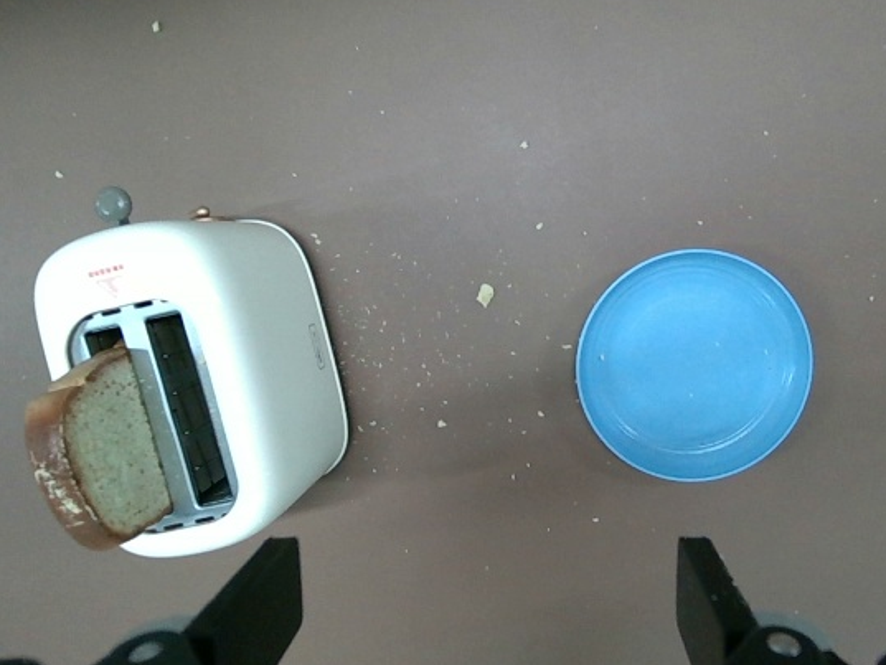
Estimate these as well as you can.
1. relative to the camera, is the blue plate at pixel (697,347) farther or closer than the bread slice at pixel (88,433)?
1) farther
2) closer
1
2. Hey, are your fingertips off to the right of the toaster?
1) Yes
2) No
1
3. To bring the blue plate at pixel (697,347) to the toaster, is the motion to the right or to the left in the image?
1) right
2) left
2
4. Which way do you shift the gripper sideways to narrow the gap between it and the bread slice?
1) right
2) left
2
